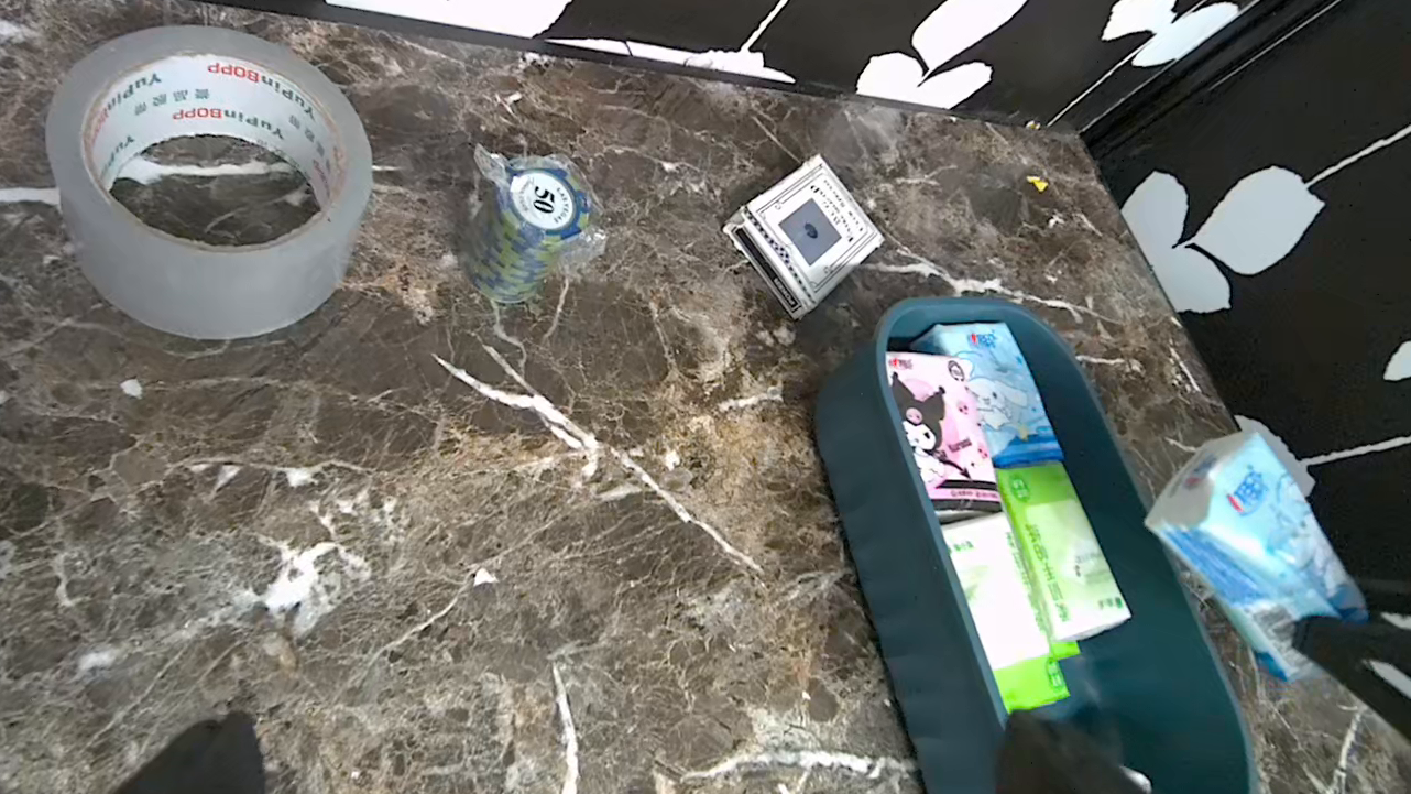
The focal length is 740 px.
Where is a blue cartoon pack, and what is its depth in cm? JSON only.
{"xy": [1250, 540], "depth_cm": 27.1}
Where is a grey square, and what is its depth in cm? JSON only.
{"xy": [806, 232], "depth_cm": 42.5}
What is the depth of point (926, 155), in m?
0.57
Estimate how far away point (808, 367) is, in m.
0.41
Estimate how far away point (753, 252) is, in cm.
41.8
